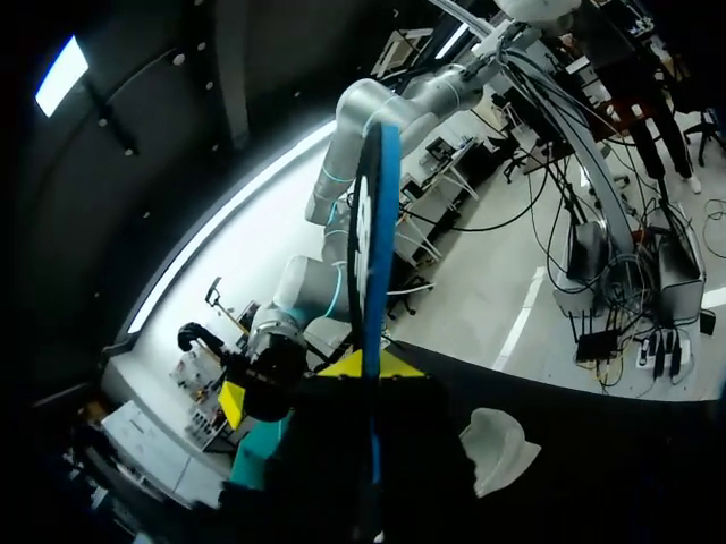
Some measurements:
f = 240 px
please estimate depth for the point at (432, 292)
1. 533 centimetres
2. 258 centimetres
2
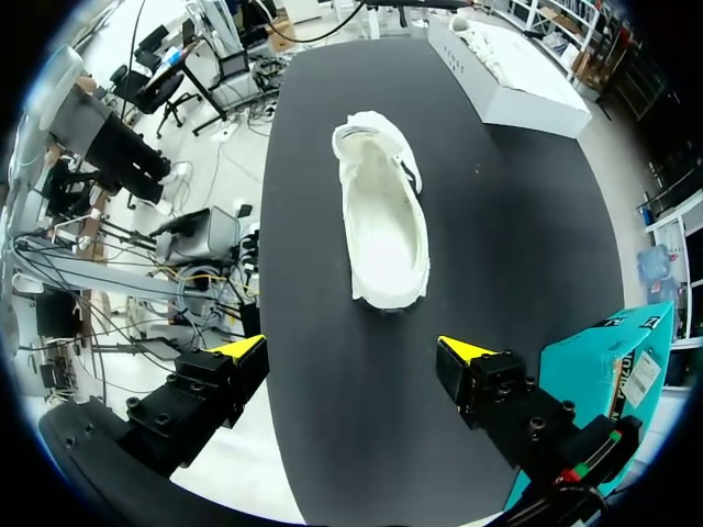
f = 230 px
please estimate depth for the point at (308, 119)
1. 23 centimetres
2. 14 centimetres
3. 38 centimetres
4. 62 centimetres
3
